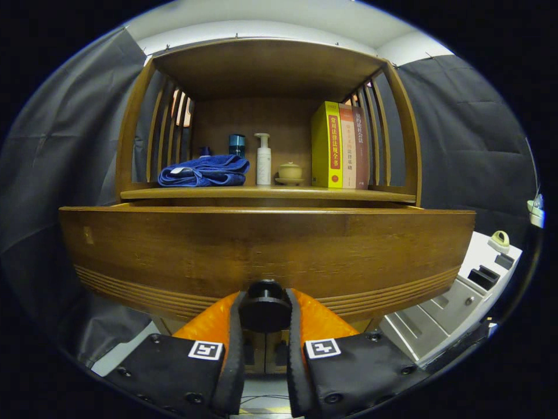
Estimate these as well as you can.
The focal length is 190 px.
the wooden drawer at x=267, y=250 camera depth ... 5.7 in
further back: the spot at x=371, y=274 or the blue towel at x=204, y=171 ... the blue towel at x=204, y=171
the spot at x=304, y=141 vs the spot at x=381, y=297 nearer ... the spot at x=381, y=297
